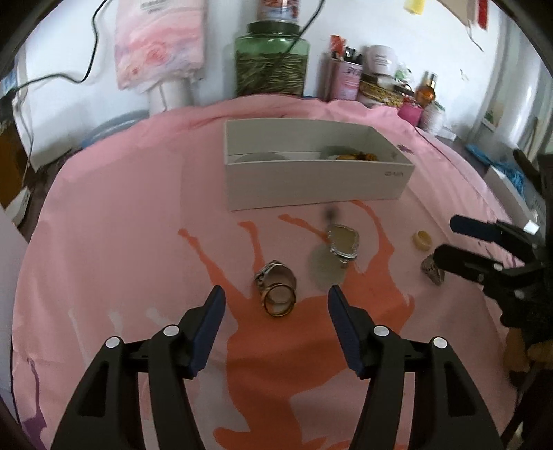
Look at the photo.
The camera sees the pale disc @ (323, 272) at a depth of 148 millimeters.
From the viewpoint of this photo, the silver-framed pendant @ (342, 242) is 150 millimeters away.
Comparing the spot at pixel (419, 146) and the spot at pixel (155, 141), the smaller distance from the camera belongs to the spot at pixel (155, 141).
In the real scene, the pale disc @ (323, 272) and the silver-framed pendant @ (342, 242) are separated by 26 millimeters, point to point.
distance from the spot at pixel (171, 137) to the spot at pixel (231, 174) is roughly 171 millimeters
Between the spot at pixel (404, 92) and the spot at pixel (231, 174), the one more in the foreground is the spot at pixel (231, 174).
The spot at pixel (407, 299) appears at a camera distance of 135 millimeters.
The z-distance from the camera to the spot at pixel (171, 137) is 243 millimeters.
